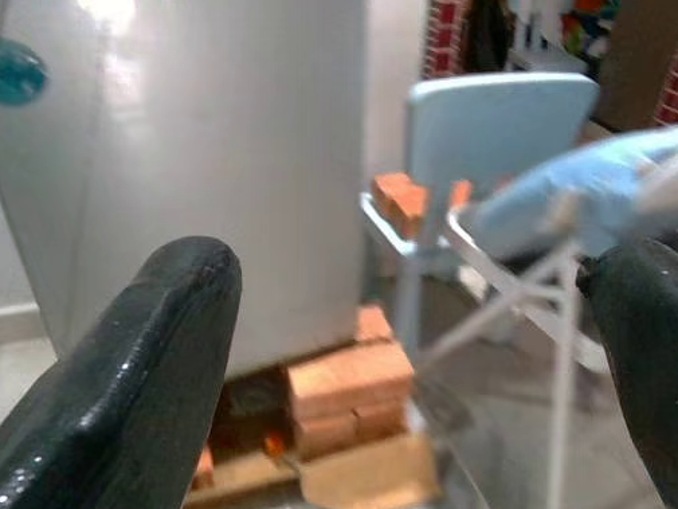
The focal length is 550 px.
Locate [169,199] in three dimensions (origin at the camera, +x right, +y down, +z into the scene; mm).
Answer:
(-204, -67, 668)

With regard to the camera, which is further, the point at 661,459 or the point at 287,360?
the point at 287,360

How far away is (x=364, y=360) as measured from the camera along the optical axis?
0.902 m

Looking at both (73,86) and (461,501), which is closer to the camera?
(73,86)

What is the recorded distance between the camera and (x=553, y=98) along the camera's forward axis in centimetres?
86.9

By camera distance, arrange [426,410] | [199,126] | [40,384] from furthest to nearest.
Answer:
[426,410], [199,126], [40,384]

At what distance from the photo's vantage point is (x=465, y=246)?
2.774ft

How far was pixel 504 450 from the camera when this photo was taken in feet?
3.131

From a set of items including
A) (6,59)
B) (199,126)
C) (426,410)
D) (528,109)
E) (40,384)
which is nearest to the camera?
(40,384)

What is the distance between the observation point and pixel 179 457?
0.250 ft

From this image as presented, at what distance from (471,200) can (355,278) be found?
26.6 cm

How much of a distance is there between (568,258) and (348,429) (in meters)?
0.466

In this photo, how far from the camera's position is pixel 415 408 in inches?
40.63

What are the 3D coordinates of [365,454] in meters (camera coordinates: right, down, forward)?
(0.045, 0.324, 0.885)

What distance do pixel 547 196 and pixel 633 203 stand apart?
0.097 m

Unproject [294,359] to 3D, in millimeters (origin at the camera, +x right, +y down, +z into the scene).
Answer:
(-70, 170, 894)

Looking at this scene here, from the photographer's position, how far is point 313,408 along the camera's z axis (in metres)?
0.866

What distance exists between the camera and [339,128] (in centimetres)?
71.2

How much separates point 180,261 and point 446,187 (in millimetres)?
861

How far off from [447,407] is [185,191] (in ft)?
2.139

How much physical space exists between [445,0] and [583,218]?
0.646 m

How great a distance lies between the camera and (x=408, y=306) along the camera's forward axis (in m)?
1.049

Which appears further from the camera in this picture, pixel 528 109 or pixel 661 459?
pixel 528 109
